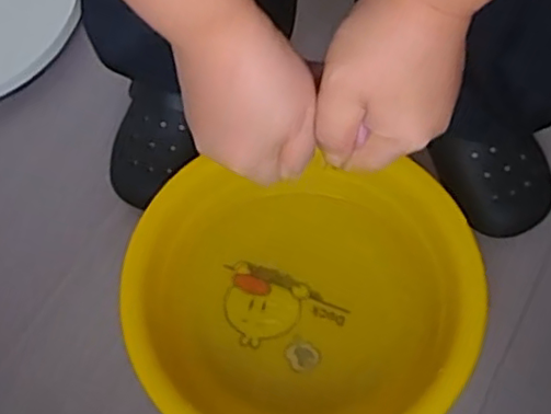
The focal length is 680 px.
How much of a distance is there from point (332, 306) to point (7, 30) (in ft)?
1.51

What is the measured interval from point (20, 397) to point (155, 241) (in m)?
0.20

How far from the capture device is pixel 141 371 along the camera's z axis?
0.52 metres

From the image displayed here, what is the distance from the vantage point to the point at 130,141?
667 millimetres

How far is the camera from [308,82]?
12.71 inches

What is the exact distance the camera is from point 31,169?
0.70 metres

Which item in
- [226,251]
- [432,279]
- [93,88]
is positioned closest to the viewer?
[432,279]

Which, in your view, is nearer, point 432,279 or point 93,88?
point 432,279

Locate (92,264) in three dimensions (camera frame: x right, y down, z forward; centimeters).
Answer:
(-17.8, 5.6, 66.3)

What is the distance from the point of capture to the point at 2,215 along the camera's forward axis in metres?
0.68

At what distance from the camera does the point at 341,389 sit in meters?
0.59

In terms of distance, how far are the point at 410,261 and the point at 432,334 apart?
65 millimetres

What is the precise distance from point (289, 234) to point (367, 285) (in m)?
0.09

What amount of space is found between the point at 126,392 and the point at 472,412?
31.0 cm

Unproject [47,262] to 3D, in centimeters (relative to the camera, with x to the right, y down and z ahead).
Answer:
(-22.2, 5.4, 66.5)

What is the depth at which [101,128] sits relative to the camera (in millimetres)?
712

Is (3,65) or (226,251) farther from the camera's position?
(3,65)

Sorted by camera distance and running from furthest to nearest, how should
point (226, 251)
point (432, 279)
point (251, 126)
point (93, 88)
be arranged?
point (93, 88), point (226, 251), point (432, 279), point (251, 126)

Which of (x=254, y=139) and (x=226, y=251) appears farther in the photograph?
(x=226, y=251)

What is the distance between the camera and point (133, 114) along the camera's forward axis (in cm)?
67.3

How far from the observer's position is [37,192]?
691 mm

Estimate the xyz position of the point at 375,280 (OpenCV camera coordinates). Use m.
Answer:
(0.089, 0.066, 0.607)

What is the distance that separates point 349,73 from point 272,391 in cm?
36.6
